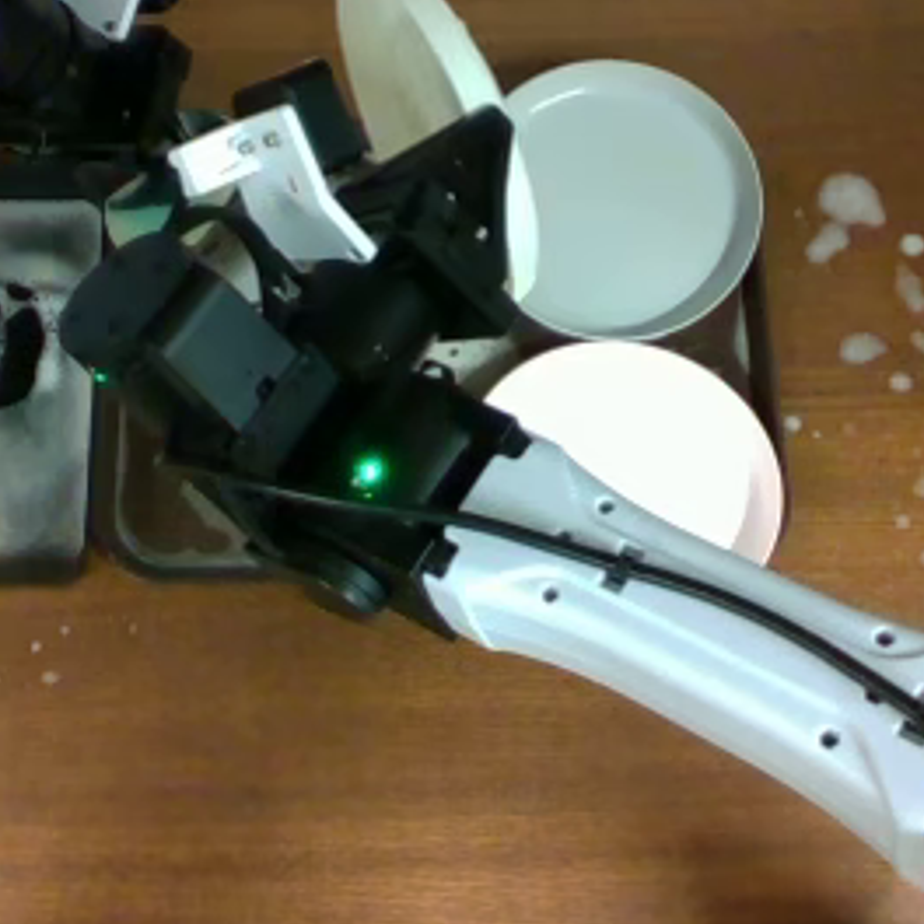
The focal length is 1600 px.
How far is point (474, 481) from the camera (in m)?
0.522
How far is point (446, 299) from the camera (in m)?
0.624
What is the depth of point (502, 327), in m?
0.620
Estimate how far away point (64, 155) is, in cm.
82.2
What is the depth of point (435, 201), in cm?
60.9
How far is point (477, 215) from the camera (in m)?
0.670
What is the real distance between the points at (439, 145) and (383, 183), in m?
0.038
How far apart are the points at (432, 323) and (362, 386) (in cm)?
6.1
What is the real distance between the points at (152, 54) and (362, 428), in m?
0.321
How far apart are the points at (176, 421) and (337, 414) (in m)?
0.058
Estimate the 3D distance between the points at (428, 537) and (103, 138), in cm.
36.0
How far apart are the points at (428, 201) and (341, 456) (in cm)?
11.5
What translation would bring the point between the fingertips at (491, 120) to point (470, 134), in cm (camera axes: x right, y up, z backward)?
-1.0, -0.8, 1.7
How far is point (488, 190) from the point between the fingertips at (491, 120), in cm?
3.7
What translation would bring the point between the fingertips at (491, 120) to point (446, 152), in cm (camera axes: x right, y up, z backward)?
-2.1, -1.7, 3.0
